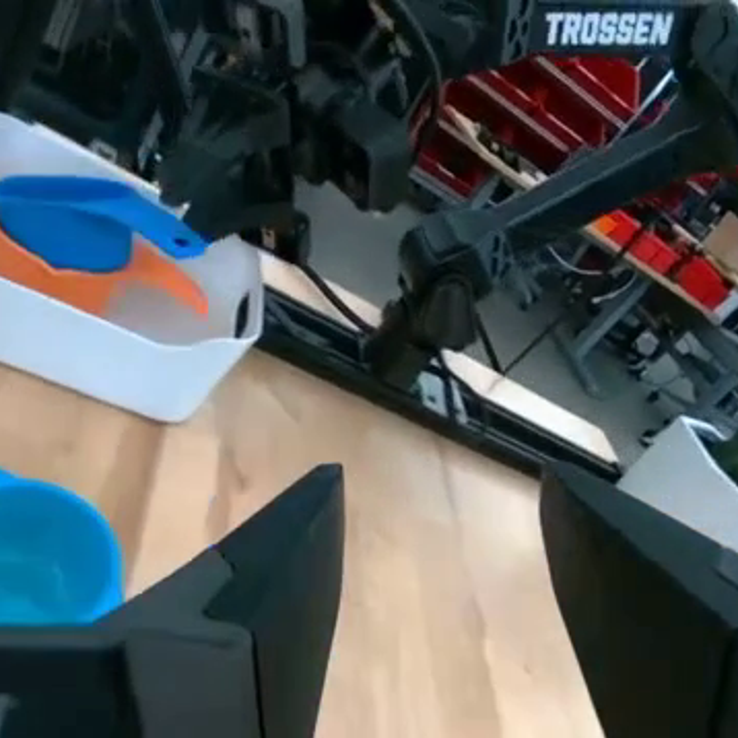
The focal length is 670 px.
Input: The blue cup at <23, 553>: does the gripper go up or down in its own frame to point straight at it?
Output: Down
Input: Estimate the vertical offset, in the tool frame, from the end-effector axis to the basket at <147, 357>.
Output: 6.6 cm down
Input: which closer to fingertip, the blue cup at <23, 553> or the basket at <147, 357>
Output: The blue cup
